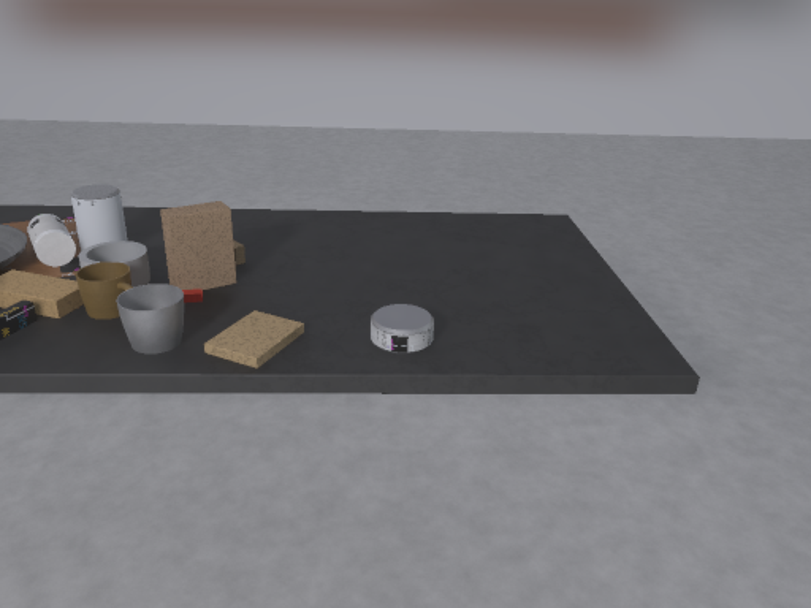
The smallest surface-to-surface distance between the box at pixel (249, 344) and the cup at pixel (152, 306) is 3.9 cm.
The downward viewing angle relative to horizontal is 26 deg.
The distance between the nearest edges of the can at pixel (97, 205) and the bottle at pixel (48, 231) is 1.0 cm.
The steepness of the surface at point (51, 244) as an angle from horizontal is 89 deg.
